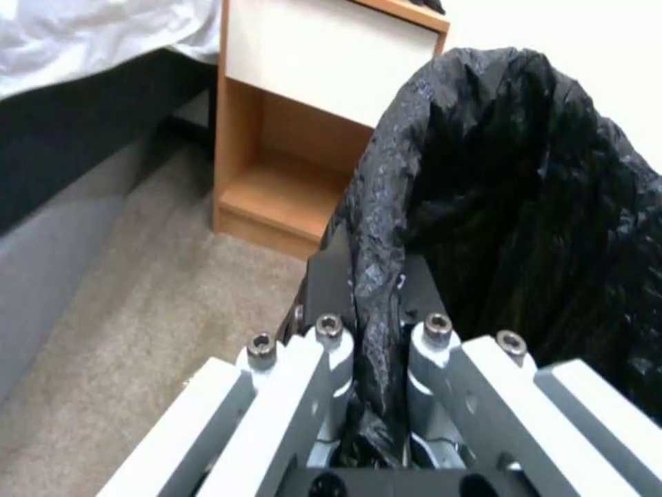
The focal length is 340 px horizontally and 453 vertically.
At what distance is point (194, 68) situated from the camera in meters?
0.720

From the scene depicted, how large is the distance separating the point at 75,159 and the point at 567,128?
557 mm

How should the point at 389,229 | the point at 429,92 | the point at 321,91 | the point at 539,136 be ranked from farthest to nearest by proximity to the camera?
the point at 321,91, the point at 539,136, the point at 429,92, the point at 389,229

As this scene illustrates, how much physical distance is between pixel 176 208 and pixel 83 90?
1.285 feet

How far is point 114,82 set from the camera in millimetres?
483

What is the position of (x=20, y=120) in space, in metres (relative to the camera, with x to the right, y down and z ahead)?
(-0.335, -0.101, 0.354)

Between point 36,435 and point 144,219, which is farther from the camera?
point 144,219

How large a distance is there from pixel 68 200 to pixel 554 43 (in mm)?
1067

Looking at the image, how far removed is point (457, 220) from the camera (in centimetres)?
19.7

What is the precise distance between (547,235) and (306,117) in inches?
32.04

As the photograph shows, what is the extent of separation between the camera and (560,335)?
214 millimetres

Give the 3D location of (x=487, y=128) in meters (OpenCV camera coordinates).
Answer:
(0.078, -0.045, 0.169)

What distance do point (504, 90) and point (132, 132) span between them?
0.595 m

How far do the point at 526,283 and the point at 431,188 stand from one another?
0.302 ft

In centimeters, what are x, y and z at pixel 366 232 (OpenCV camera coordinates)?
(1.1, -0.3, 11.0)

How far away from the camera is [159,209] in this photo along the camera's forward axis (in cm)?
78.8

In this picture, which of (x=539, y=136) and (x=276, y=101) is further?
(x=276, y=101)

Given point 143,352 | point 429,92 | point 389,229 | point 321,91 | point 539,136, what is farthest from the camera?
point 321,91

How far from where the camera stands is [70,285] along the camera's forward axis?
554 mm

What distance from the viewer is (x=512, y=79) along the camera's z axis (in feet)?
0.535

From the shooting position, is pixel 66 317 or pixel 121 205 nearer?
pixel 66 317

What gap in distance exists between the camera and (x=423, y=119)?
137mm

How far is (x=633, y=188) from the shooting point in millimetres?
178
